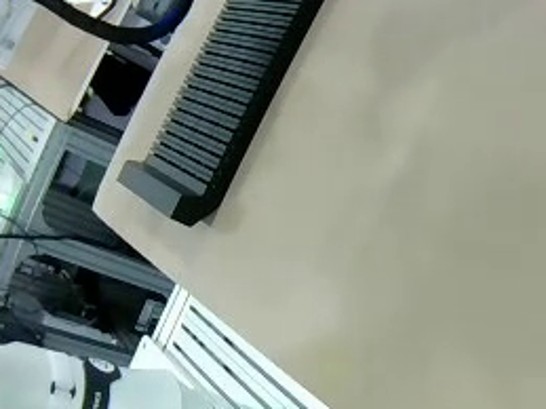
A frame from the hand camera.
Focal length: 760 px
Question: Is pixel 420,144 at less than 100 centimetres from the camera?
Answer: yes

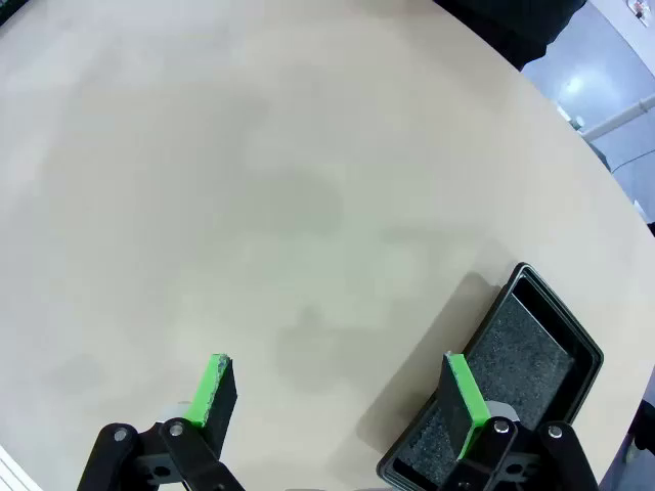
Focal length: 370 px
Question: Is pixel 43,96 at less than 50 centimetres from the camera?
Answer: yes

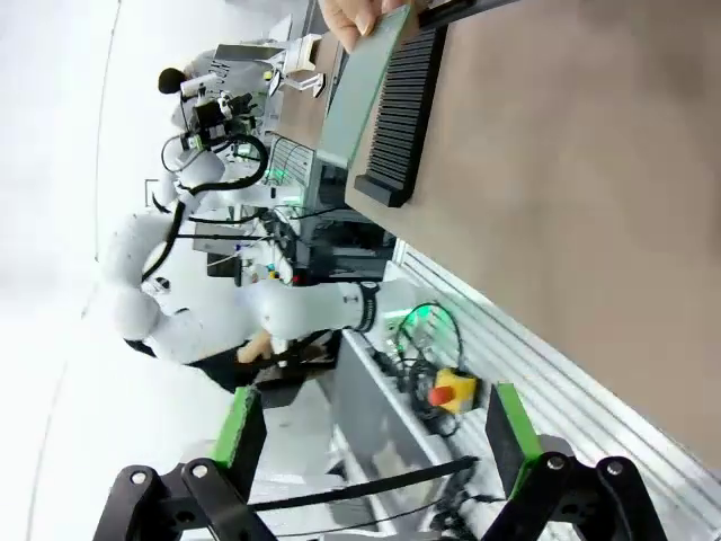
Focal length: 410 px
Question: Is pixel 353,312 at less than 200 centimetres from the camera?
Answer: yes

